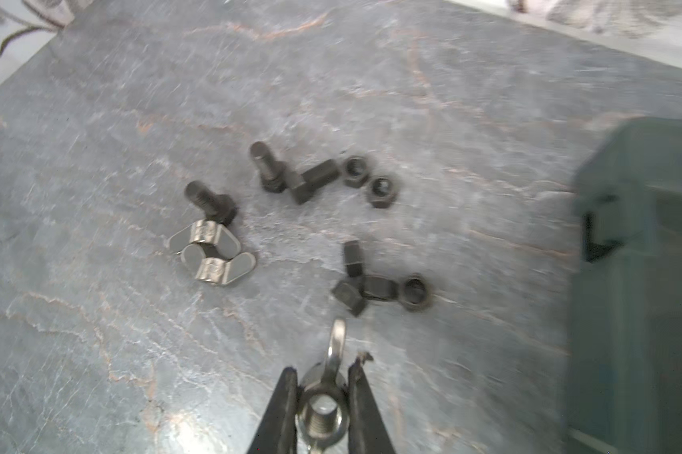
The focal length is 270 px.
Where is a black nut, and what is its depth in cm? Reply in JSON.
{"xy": [381, 187], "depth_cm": 20.3}
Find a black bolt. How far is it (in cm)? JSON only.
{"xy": [219, 207], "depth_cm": 21.3}
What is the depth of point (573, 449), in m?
0.13
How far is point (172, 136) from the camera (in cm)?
27.5
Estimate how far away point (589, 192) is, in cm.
15.8
